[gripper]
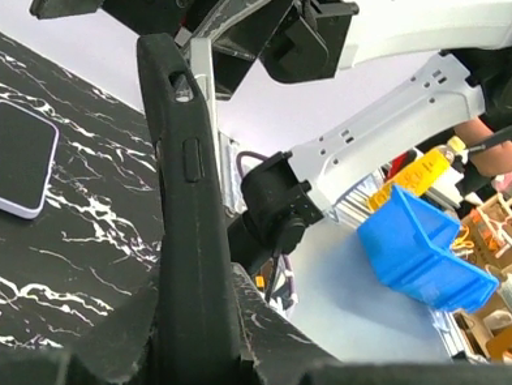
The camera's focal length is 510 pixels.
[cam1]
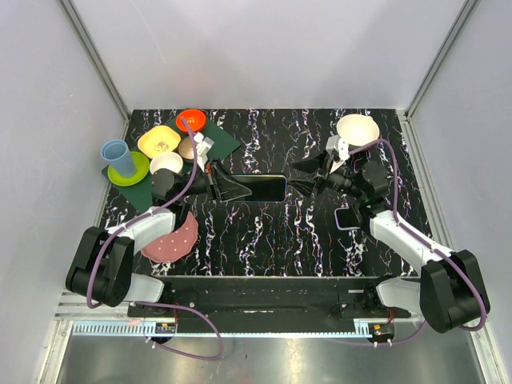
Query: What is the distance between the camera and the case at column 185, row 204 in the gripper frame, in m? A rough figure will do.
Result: 0.10m, roughly.
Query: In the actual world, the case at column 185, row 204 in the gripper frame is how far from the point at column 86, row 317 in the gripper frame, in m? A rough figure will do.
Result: Around 0.38m.
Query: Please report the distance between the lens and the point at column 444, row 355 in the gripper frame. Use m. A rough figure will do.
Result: The camera is 0.85m from the point at column 444, row 355 in the gripper frame.
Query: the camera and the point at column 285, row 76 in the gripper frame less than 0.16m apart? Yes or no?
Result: No.
